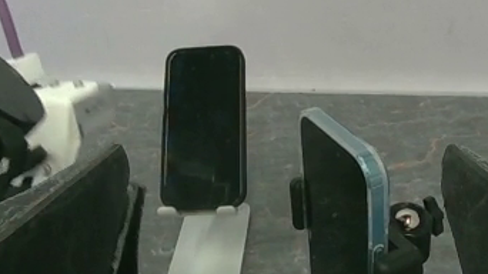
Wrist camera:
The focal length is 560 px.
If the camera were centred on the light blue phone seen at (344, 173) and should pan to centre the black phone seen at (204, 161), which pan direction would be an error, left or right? Right.
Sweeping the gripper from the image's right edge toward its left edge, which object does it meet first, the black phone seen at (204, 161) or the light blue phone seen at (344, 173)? The light blue phone.
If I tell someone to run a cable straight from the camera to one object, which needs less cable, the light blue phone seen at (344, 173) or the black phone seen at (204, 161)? The light blue phone.
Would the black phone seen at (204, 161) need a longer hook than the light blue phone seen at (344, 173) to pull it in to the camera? Yes.
